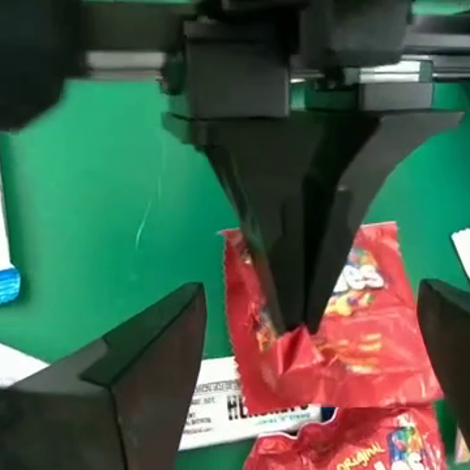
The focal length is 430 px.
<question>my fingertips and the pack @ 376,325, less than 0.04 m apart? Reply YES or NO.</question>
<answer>NO</answer>
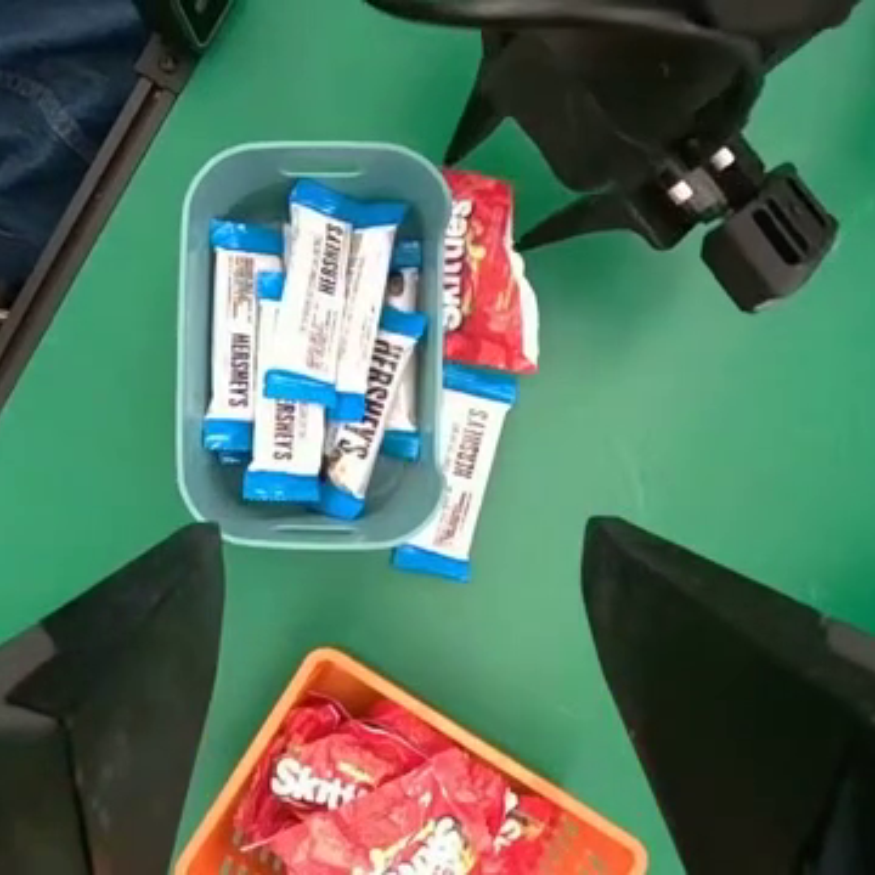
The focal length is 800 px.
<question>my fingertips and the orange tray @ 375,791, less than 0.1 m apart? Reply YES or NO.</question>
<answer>NO</answer>
